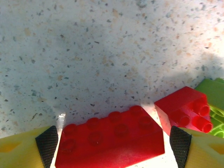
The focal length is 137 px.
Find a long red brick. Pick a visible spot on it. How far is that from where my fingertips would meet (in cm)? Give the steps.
Where the fingertips would meet: at (113, 133), depth ≈ 9.3 cm
Long red brick: at (112, 135), depth ≈ 8.6 cm
Forward = object depth - fingertip depth = 8.6 - 9.3 = -0.7 cm
Right of the fingertips ≈ -0.1 cm
Down from the fingertips ≈ -0.2 cm
Total distance = sqrt(forward^2 + right^2 + down^2) = sqrt((-0.7)^2 + (-0.1)^2 + (-0.2)^2) = 0.7 cm
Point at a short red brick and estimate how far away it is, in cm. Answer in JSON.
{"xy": [185, 108], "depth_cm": 9.5}
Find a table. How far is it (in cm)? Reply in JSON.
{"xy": [105, 52], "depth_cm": 9.1}
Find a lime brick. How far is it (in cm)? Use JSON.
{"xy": [210, 94], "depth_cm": 10.2}
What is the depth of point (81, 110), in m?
0.099
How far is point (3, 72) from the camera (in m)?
0.081
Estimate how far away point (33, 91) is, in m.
0.088
